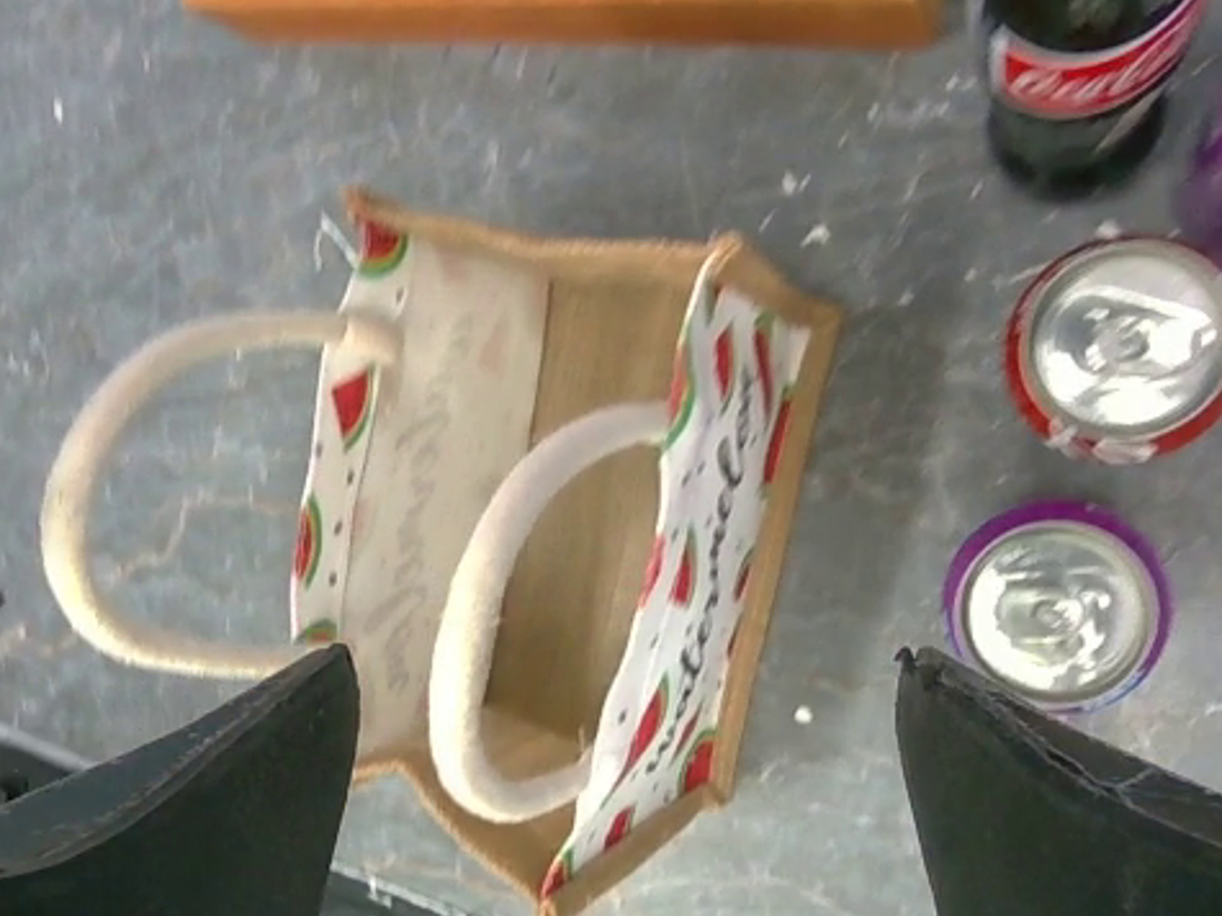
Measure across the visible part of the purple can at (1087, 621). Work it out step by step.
Actual size ≈ 6.1 cm
Opposite edges: (970, 538), (1151, 666)
Size in the image = √((1151 − 970)² + (666 − 538)²) = 222 px
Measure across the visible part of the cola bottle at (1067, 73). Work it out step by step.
Actual size ≈ 4.8 cm
Opposite edges: (984, 73), (1171, 73)
Size in the image = 1171 − 984 = 187 px
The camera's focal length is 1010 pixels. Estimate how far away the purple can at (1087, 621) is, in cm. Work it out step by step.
Distance = focal length × actual size / size in the image = 1010 × 6.1 / 222 = 27.8 cm
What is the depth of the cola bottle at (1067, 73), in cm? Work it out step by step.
Distance = focal length × actual size / size in the image = 1010 × 4.8 / 187 = 25.9 cm
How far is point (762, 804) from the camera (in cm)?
44.6
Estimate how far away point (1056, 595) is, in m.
0.29
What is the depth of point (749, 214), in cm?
42.6
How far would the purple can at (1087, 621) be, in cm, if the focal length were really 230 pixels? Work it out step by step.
Distance = focal length × actual size / size in the image = 230 × 6.1 / 222 = 6.3 cm
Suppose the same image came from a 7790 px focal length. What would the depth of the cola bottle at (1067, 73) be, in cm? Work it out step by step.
Distance = focal length × actual size / size in the image = 7790 × 4.8 / 187 = 200.0 cm
